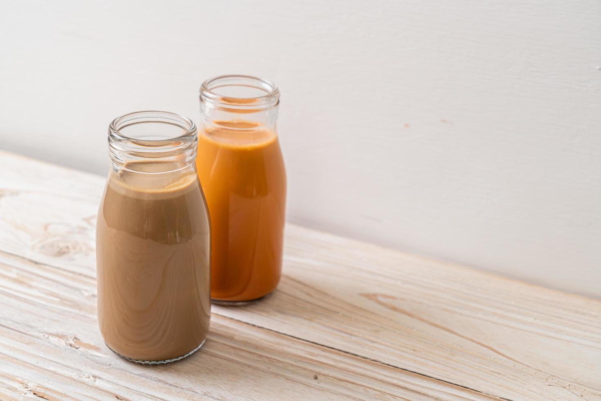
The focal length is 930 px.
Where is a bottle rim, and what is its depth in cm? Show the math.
Position in the image: (151, 143)
Opposite edges: (108, 139), (197, 136)
Span in pixels = √((197 - 108)² + (139 - 136)²) = 89 px
Physical span ≈ 4.9 cm
Depth = focal length · physical span / span in pixels = 930 · 4.9 / 89 = 51.2 cm
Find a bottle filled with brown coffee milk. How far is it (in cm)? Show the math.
Position in the image: (154, 241)
Opposite edges: (152, 111), (154, 362)
Span in pixels = √((154 - 152)² + (362 - 111)²) = 251 px
Physical span ≈ 14.0 cm
Depth = focal length · physical span / span in pixels = 930 · 14.0 / 251 = 51.9 cm
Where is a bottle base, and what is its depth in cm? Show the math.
Position in the image: (157, 361)
Opposite edges: (113, 352), (203, 344)
Span in pixels = √((203 - 113)² + (352 - 344)²) = 90 px
Physical span ≈ 5.3 cm
Depth = focal length · physical span / span in pixels = 930 · 5.3 / 90 = 54.8 cm
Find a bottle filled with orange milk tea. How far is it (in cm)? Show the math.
Position in the image: (243, 185)
Opposite edges: (237, 75), (248, 300)
Span in pixels = √((248 - 237)² + (300 - 75)²) = 225 px
Physical span ≈ 14.0 cm
Depth = focal length · physical span / span in pixels = 930 · 14.0 / 225 = 57.9 cm
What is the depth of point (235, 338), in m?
0.574
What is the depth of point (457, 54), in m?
0.620
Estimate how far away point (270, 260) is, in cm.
60.4
